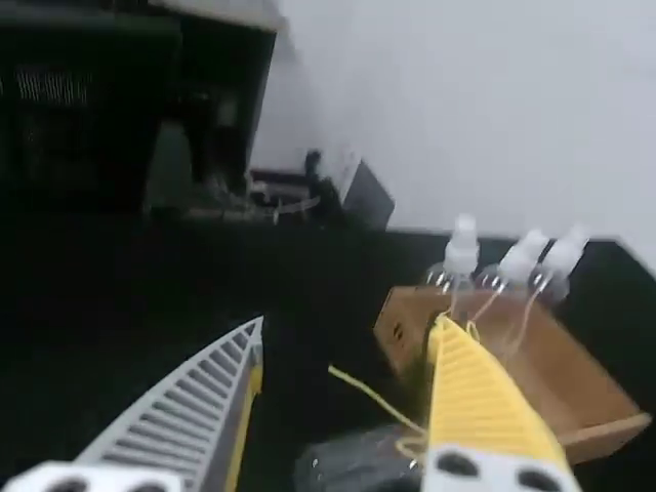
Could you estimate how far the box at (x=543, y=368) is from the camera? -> 43.6 cm.
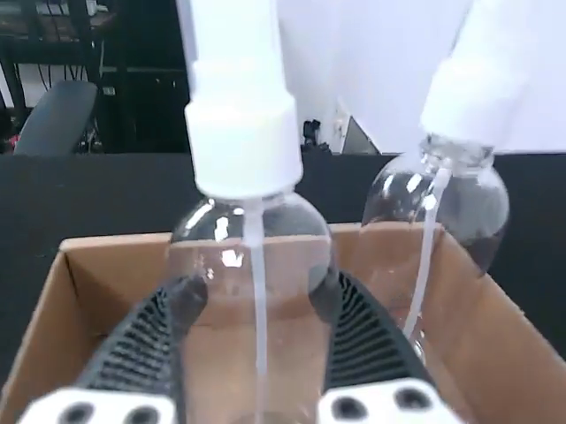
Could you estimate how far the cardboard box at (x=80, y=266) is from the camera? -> 15.8 cm.
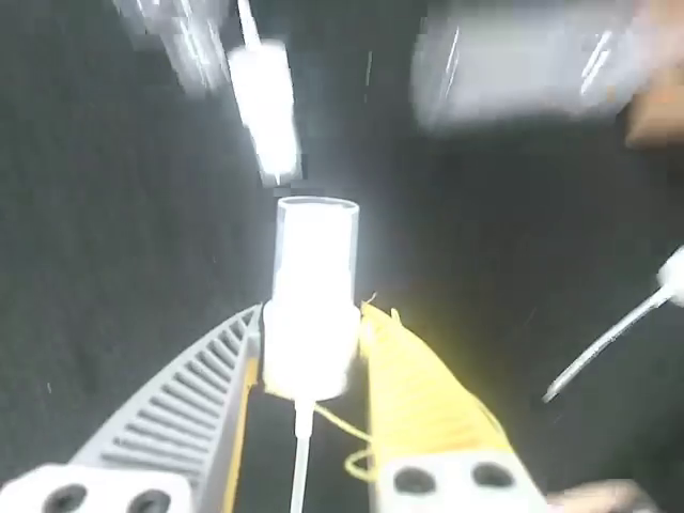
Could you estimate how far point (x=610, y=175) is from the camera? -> 25.8 cm.
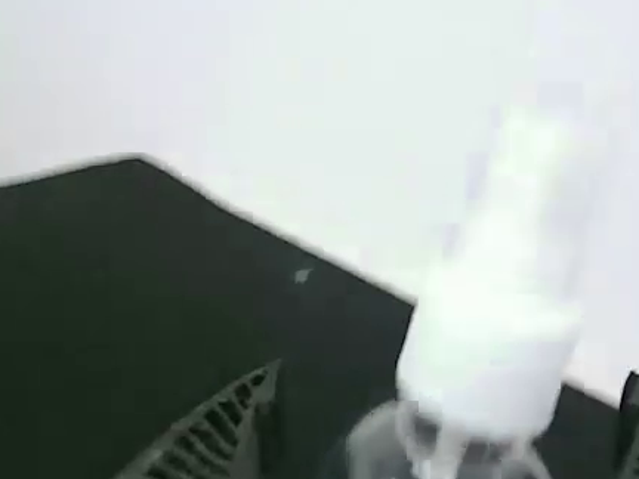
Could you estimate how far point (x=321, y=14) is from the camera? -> 35.6 cm.
